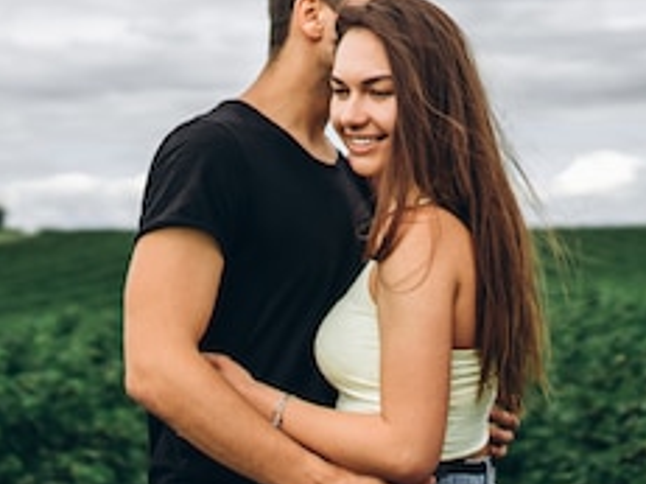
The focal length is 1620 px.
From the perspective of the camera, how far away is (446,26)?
339cm

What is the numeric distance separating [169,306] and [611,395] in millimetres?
9019

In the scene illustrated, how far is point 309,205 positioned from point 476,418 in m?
0.59

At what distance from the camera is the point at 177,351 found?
131 inches

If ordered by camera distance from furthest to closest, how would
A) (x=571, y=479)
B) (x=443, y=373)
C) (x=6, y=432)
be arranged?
(x=571, y=479) > (x=6, y=432) > (x=443, y=373)

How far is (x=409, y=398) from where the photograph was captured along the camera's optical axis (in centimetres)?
321

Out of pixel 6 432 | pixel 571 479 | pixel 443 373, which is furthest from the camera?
pixel 571 479

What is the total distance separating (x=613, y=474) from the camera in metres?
10.7

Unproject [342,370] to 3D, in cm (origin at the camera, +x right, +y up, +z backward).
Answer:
(4, -27, -340)

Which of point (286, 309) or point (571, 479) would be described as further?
point (571, 479)

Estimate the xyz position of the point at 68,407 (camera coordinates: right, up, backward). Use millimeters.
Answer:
(-1746, -1127, -11230)

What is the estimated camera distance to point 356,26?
11.2ft

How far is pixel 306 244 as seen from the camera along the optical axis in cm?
353

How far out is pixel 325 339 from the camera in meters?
3.44

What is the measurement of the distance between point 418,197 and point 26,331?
1048cm

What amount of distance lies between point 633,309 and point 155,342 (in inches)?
483

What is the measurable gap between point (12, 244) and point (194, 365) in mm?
67751

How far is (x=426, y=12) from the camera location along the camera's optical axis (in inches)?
133

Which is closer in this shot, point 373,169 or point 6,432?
point 373,169

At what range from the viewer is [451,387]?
335 cm

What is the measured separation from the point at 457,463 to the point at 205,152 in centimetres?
84

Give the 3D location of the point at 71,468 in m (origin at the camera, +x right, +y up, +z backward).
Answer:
(-1.56, -1.40, -10.18)

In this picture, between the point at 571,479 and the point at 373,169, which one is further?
the point at 571,479
